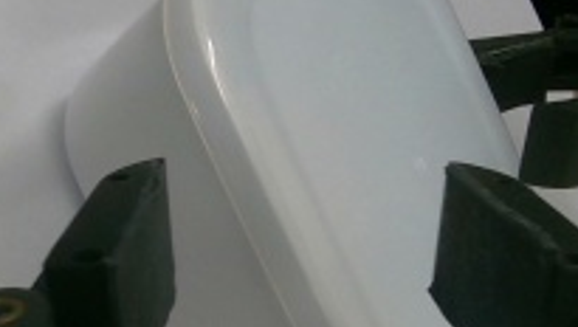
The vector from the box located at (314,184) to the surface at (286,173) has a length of 0.7 centimeters.
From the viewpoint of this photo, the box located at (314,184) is 11.2 centimeters away.
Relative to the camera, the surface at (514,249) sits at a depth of 8.4 centimeters.
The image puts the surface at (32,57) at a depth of 15.6 centimeters.
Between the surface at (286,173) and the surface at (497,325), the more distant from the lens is the surface at (286,173).
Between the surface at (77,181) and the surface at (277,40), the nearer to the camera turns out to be the surface at (277,40).
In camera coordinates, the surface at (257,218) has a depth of 10.5 centimeters.
